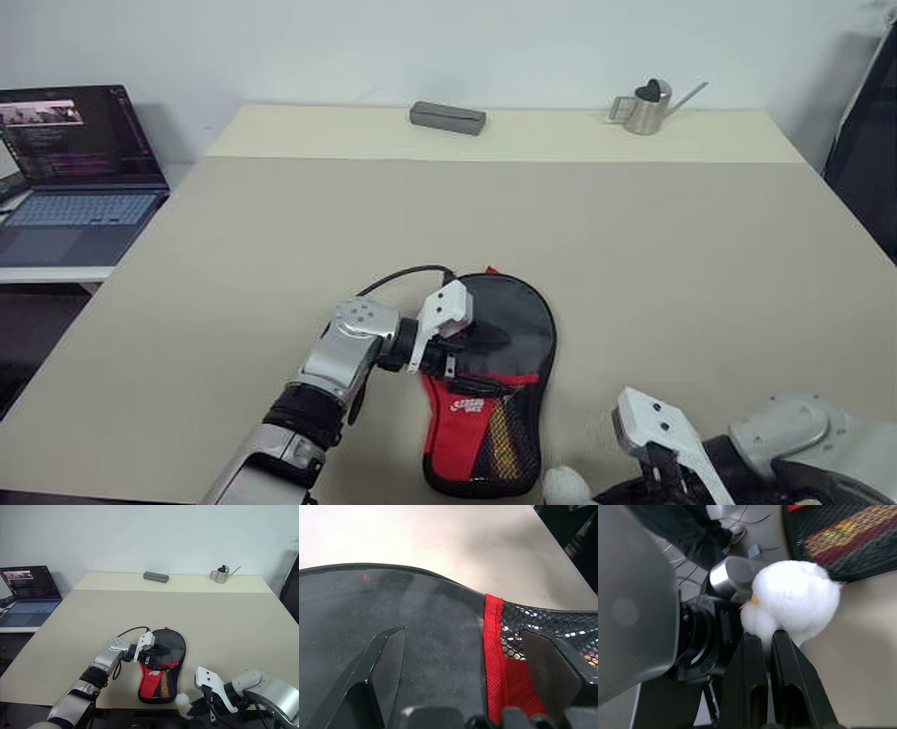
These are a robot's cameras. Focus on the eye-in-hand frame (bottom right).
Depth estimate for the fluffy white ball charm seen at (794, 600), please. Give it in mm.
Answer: It's roughly 77 mm from the lens.
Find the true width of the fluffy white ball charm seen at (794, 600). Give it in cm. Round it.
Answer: Just about 4 cm.
